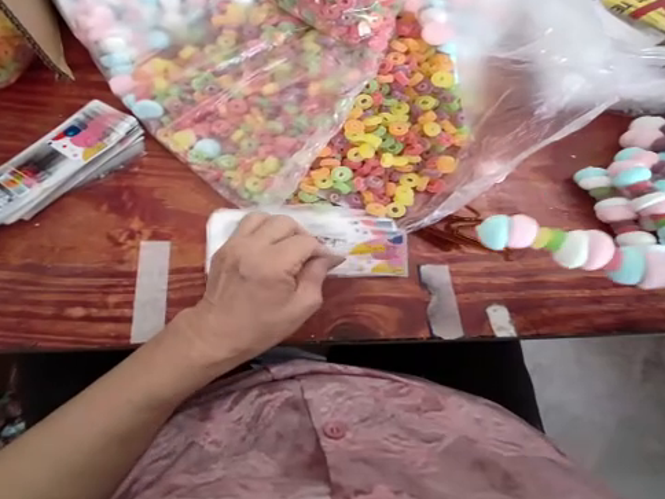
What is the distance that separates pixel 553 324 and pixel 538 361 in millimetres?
710

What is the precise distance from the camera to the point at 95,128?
1.136 feet

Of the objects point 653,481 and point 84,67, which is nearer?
point 84,67

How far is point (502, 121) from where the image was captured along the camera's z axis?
32.9 cm

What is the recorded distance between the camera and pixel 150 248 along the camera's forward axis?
351 millimetres

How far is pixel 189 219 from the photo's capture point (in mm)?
362

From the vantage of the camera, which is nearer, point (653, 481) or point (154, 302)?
point (154, 302)

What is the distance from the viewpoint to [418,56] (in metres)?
0.365

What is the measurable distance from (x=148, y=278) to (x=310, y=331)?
0.139m

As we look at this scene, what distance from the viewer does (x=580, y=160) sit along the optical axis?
425 millimetres

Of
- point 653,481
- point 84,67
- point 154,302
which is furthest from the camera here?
point 653,481

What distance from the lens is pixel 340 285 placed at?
36.2 cm

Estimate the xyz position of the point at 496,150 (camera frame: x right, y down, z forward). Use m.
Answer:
(0.126, -0.104, 0.342)

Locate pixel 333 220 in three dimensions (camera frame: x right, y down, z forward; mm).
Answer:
(-1, -34, 369)

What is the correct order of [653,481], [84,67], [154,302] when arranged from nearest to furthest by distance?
[154,302] → [84,67] → [653,481]

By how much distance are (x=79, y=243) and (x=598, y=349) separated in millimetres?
1036

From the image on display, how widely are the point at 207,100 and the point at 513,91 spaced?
0.253 meters

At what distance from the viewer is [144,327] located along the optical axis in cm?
33.7

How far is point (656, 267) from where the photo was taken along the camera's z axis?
0.260 meters

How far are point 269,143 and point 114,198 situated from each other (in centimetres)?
15.3

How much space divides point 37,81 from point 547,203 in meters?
0.531

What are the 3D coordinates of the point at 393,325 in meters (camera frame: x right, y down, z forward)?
(0.044, 0.074, 0.360)
